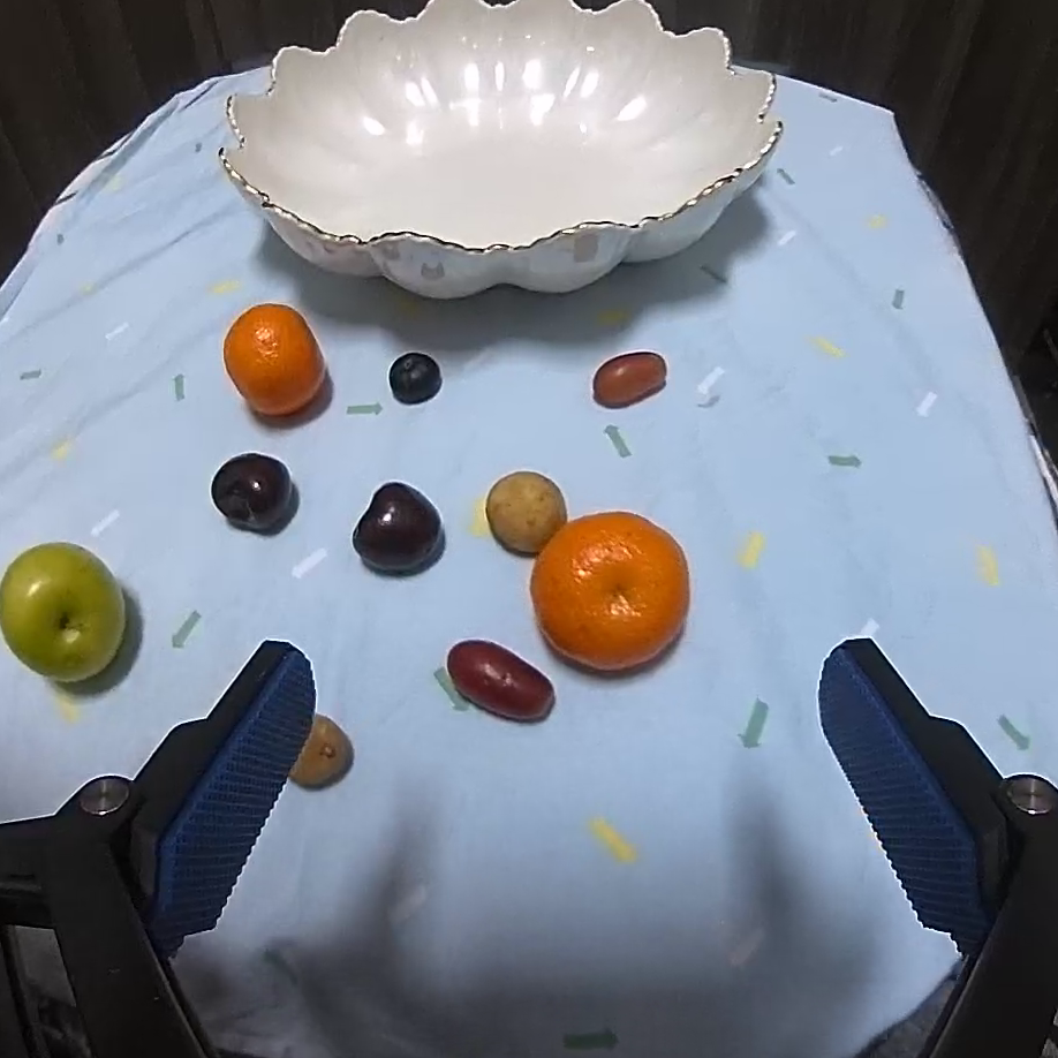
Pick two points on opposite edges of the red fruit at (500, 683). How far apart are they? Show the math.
Real size ≈ 3.5 cm
Edges: (449, 651), (548, 714)
Size in the image = sqrt((548 - 449)^2 + (714 - 651)^2) = 117 px
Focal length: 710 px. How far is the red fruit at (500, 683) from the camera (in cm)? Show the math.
Depth = focal length * real size / size in the image = 710 * 3.5 / 117 = 21.2 cm
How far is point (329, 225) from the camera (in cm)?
33.5
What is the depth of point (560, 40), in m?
0.407
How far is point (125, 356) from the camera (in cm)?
29.5
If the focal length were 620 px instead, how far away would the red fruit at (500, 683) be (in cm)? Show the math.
Depth = focal length * real size / size in the image = 620 * 3.5 / 117 = 18.5 cm
